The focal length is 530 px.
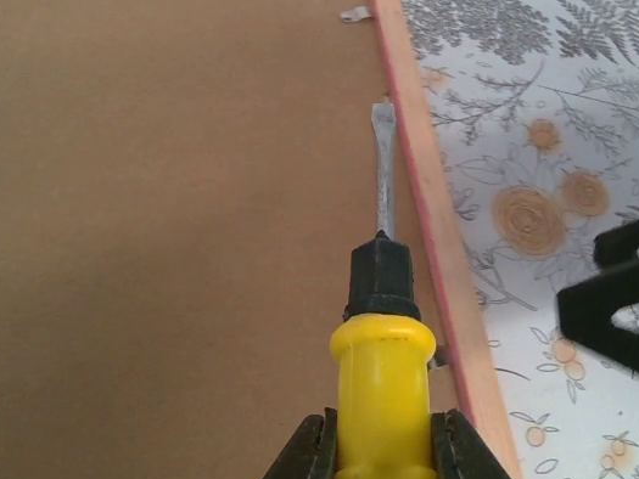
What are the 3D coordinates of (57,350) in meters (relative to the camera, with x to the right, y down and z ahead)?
(-0.089, 0.038, 0.188)

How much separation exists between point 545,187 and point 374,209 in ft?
0.330

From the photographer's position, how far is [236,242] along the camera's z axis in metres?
0.213

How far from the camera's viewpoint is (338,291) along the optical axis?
0.211 metres

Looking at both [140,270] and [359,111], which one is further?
[359,111]

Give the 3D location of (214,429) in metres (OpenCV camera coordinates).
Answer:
(-0.036, 0.066, 0.184)

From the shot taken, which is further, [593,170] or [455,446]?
[593,170]

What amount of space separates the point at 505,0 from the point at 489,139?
10.8 centimetres

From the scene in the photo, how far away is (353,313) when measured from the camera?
0.310 feet

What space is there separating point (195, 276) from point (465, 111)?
0.165 m

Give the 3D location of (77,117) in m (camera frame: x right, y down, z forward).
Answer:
(-0.098, -0.050, 0.226)

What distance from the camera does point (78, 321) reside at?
0.633 feet

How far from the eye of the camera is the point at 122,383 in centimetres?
18.6

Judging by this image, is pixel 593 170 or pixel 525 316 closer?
pixel 525 316

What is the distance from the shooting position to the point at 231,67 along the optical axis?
248 millimetres

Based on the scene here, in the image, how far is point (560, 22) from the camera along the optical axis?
316mm

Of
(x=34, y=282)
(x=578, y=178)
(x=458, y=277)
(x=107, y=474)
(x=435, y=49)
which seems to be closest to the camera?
(x=107, y=474)

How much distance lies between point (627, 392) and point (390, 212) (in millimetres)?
183

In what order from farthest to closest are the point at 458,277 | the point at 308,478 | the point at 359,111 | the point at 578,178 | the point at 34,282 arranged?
the point at 578,178, the point at 359,111, the point at 458,277, the point at 34,282, the point at 308,478

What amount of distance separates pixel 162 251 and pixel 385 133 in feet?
0.368

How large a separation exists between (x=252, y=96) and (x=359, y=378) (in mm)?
183

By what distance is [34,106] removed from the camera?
22.5 centimetres

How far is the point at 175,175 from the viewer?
22.1 cm
